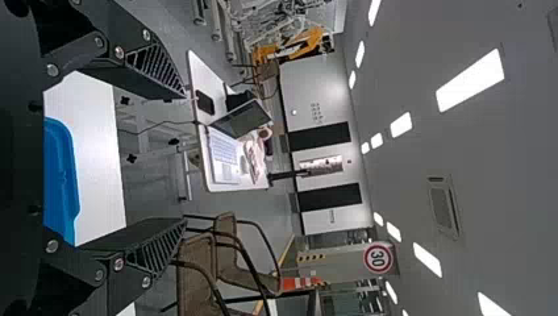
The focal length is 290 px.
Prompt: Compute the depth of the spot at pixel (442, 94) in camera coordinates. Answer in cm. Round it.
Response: Roughly 330 cm.

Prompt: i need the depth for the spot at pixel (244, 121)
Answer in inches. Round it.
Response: 53 in or so.

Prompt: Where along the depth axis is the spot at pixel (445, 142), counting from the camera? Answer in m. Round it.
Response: 3.64 m or so.

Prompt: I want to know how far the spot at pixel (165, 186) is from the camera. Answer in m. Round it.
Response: Around 2.11 m.

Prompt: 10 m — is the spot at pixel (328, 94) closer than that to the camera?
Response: Yes

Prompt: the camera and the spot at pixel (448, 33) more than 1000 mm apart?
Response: Yes

